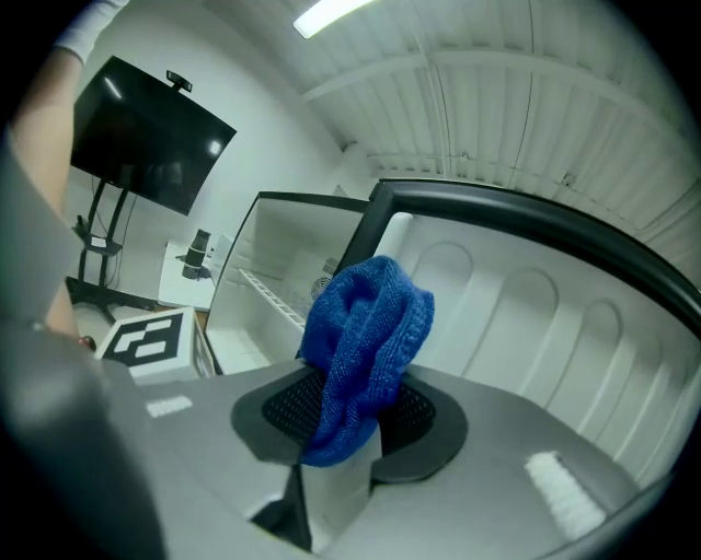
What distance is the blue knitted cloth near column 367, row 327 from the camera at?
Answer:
3.3 in
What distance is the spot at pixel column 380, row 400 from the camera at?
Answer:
2.8 in
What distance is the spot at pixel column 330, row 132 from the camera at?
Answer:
70.7 in
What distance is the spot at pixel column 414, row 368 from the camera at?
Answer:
3.3 in
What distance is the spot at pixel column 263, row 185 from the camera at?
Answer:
58.7 in
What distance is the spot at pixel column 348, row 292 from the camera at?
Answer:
3.8 in
